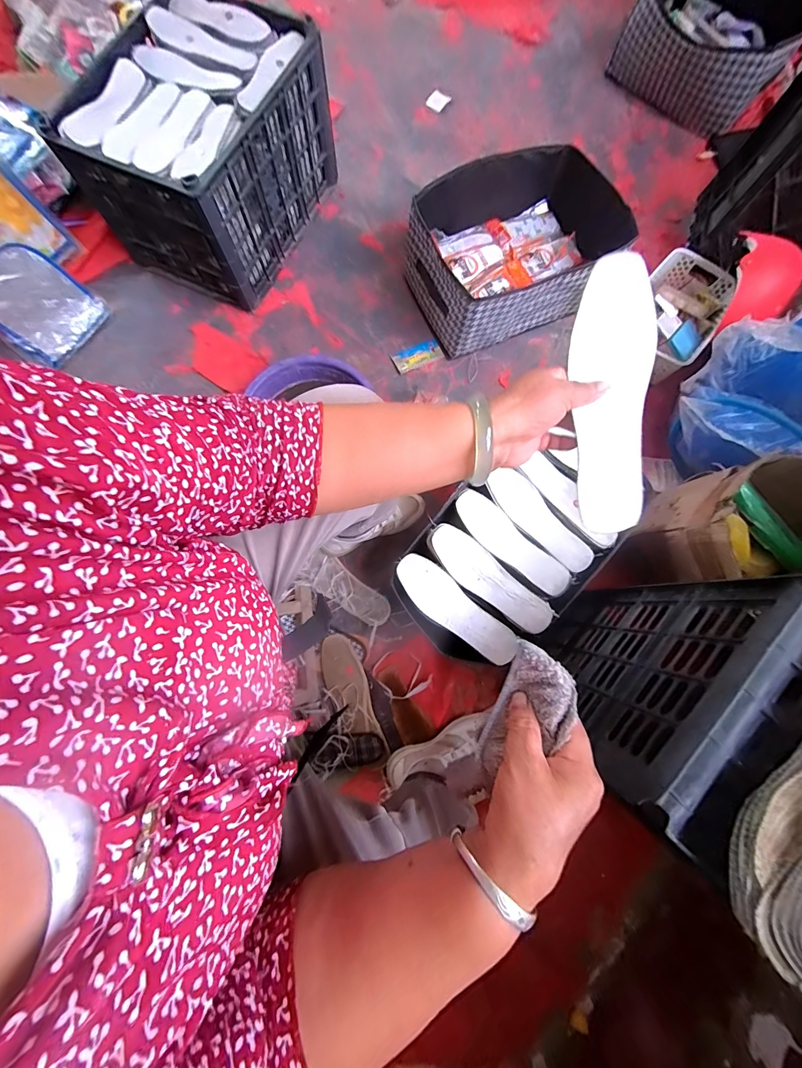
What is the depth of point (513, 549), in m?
0.62
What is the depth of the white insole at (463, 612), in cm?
60.0
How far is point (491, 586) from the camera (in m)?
0.60
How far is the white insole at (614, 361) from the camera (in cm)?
32.6
